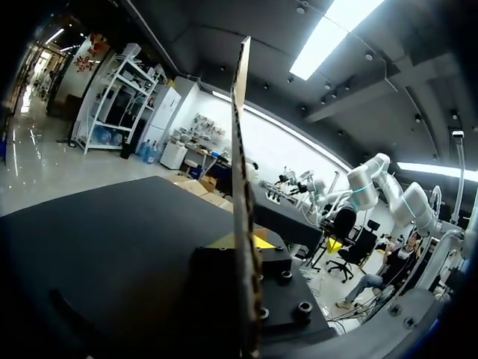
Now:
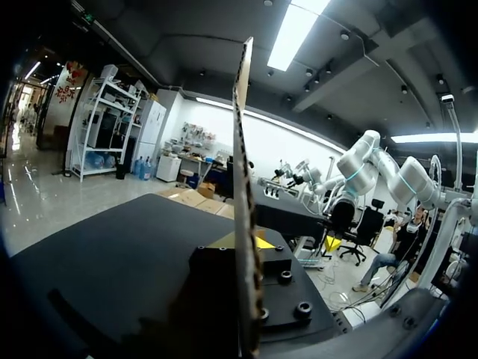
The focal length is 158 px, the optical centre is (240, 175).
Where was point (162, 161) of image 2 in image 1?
[168, 148]
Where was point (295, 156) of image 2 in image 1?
[300, 165]
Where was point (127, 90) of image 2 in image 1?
[146, 71]
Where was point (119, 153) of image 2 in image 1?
[128, 133]
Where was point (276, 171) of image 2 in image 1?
[281, 176]
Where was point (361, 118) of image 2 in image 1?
[371, 139]
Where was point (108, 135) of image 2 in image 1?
[120, 113]
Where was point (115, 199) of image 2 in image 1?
[116, 177]
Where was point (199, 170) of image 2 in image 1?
[204, 162]
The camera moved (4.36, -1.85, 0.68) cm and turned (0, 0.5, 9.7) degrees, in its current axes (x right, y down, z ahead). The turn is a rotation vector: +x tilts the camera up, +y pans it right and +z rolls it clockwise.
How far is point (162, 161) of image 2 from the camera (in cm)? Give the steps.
Same point in image 1: (168, 148)
Lens distortion: too large to triangulate
Estimated depth ≈ 359.9 cm
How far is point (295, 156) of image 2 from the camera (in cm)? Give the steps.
Same point in image 1: (300, 165)
Lens distortion: small
With the camera's turn undone = (300, 165) rotated by (0, -0.5, -9.7) degrees = (296, 155)
Parallax in x = 296 - 295 = 1 px, too small to triangulate
Estimated depth ≈ 503.7 cm
